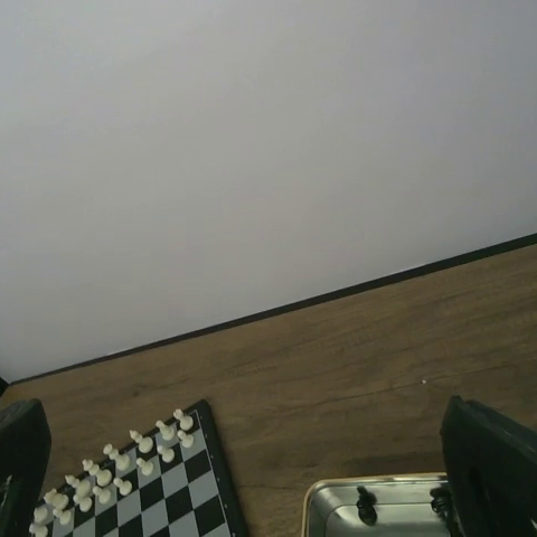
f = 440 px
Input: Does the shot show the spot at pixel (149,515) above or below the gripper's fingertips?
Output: below
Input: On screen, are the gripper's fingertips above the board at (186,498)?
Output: yes
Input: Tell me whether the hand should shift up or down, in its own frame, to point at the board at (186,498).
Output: down
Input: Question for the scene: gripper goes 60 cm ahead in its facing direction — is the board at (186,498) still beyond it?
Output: no
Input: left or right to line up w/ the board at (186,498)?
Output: left
